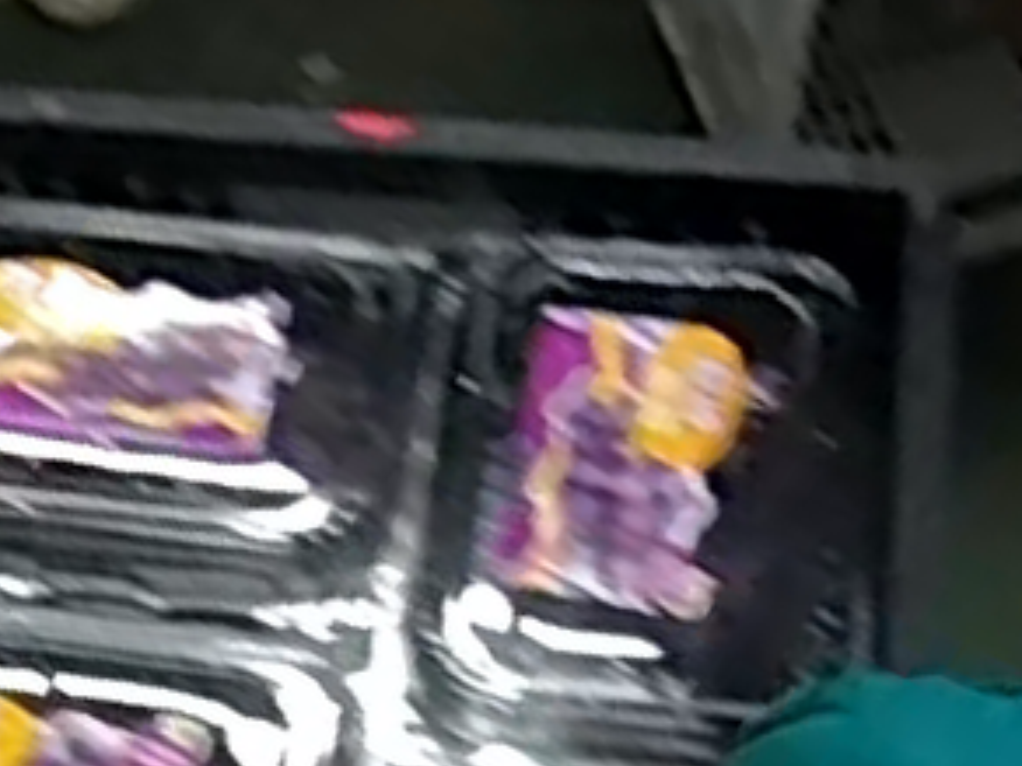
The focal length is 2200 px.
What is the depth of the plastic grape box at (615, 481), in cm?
72.3
